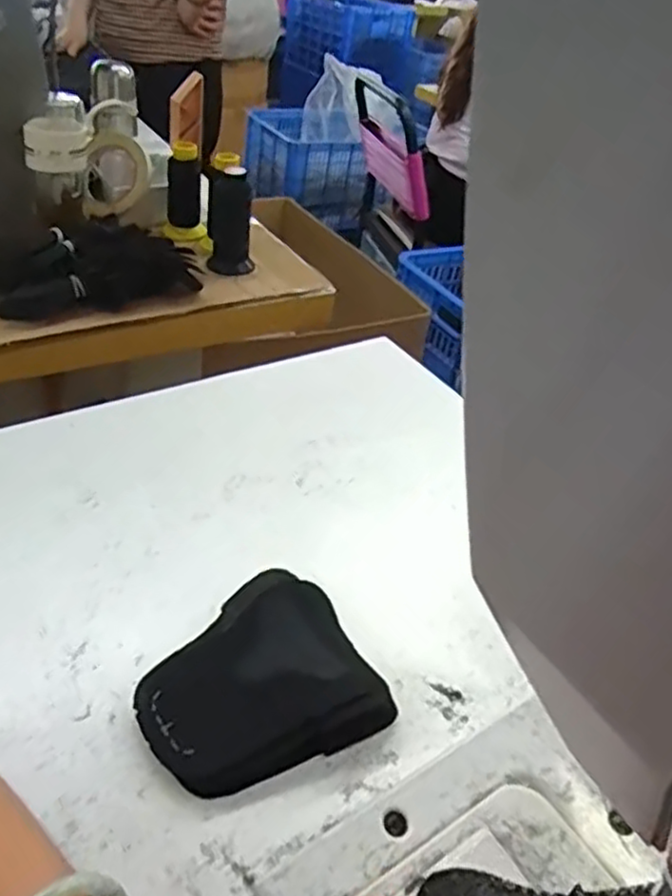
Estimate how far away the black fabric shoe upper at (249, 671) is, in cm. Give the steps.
Edge pixels: (159, 762), (346, 634)
Real size ≈ 13.7 cm
Apparent size = √((346 - 159)² + (762 - 634)²) = 227 px
Focal length ≈ 710 px
Distance from the camera = focal length · real size / apparent size = 710 · 13.7 / 227 = 42.9 cm
